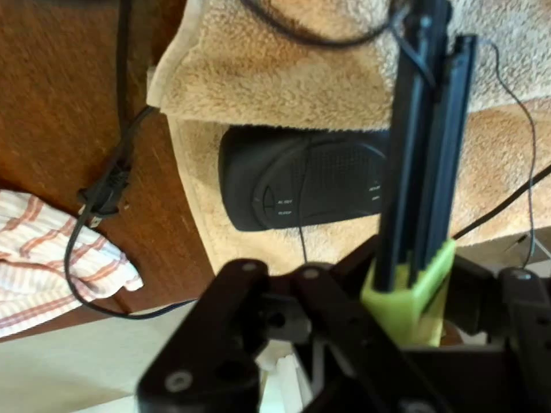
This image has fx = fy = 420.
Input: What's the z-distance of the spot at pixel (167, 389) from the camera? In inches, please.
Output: The spot at pixel (167, 389) sits about 3.3 inches away.
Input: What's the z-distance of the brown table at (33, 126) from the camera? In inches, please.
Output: The brown table at (33, 126) sits about 10.4 inches away.
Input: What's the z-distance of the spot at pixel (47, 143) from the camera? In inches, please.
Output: The spot at pixel (47, 143) sits about 10.8 inches away.
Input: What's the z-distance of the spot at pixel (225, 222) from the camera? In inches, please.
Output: The spot at pixel (225, 222) sits about 12.8 inches away.
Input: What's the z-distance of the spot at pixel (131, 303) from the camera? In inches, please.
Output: The spot at pixel (131, 303) sits about 16.2 inches away.
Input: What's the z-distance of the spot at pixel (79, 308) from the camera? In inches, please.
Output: The spot at pixel (79, 308) sits about 15.8 inches away.
